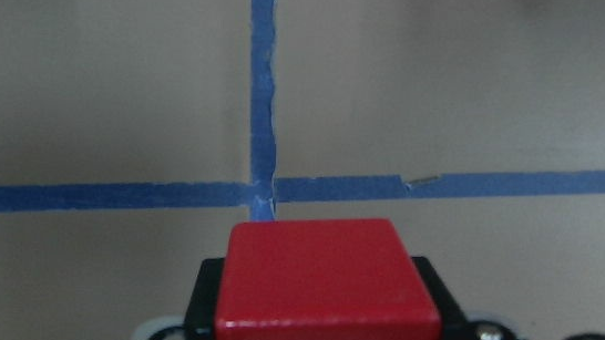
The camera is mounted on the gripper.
**Question:** Exercise: find the lateral displacement from the fingertips to the red block seen at (330, 292). A rough figure will do.
**Answer:** right by 1 mm

